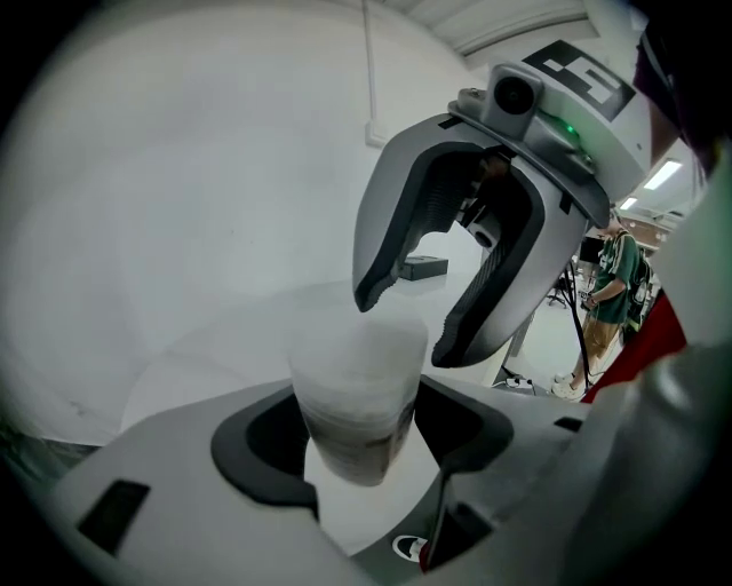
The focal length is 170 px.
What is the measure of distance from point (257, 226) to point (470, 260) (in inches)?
51.53

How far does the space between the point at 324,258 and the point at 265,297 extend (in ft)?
0.80

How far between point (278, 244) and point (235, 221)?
6.11 inches

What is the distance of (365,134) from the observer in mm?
544

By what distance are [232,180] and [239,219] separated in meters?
0.12

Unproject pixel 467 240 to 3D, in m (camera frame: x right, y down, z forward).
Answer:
(0.699, -0.350, 1.071)

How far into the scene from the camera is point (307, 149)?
0.47 m

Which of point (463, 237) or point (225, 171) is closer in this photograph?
point (225, 171)

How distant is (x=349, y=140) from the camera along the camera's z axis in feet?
1.73

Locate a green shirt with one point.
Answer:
[617,259]

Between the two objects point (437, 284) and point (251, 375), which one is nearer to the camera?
point (251, 375)

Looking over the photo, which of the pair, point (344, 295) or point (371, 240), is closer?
point (371, 240)

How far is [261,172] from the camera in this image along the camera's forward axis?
42.7 cm

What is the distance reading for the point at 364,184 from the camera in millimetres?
610

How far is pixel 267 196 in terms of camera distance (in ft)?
1.51

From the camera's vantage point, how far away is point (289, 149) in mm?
445

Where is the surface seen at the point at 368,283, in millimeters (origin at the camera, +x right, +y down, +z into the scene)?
(1, -3, 67)

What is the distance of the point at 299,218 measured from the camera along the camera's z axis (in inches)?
20.89
